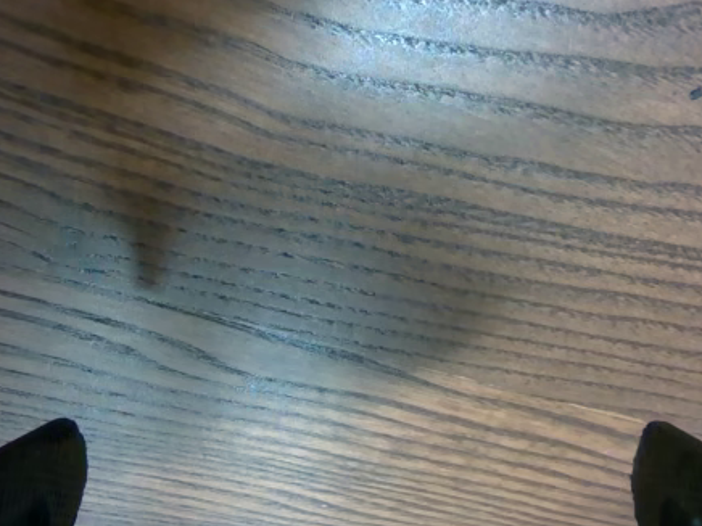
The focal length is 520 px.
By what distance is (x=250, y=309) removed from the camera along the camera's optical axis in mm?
122

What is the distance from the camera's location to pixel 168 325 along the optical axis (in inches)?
4.76

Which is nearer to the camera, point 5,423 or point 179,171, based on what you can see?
point 179,171

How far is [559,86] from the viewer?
4.21 inches

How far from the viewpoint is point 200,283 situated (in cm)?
11.7

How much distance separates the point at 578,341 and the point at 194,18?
12.2 cm

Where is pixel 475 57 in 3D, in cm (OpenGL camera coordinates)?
(2.4, 4.0, -10.2)

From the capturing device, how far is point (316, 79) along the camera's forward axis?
0.100 metres

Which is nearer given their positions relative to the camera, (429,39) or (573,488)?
(429,39)

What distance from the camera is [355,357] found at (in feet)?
0.438

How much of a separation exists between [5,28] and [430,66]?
0.247ft

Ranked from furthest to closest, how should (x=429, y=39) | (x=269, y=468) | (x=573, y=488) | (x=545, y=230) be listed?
(x=573, y=488) > (x=269, y=468) > (x=545, y=230) > (x=429, y=39)

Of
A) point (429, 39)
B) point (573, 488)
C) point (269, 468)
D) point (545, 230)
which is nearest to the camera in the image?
point (429, 39)

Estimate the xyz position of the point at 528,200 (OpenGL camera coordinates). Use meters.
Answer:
(0.040, 0.014, -0.119)

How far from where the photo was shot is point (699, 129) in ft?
0.382

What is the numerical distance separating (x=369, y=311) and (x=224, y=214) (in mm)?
42

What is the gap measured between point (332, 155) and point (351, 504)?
0.111 meters

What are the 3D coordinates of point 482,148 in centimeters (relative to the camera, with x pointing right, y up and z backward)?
(2.8, 2.4, -11.1)

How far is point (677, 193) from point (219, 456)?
0.443 ft

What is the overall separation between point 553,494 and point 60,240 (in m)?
0.167

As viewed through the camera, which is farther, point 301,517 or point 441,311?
point 301,517

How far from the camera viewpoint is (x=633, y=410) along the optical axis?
16.0cm

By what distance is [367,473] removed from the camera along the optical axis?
15.6 centimetres
